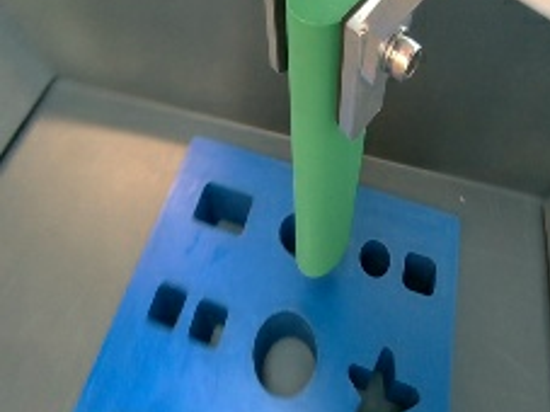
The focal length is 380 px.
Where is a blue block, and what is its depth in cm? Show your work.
Position in the image: (175, 374)
Opposite edges: (123, 303), (452, 321)
Apparent span = √((452 − 123)² + (321 − 303)²) = 329 px
Real span ≈ 23.6 cm
Distance = focal length × real span / apparent span = 380 × 23.6 / 329 = 27.3 cm
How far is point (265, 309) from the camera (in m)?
0.271
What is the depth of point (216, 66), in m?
0.381
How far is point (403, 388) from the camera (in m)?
0.253
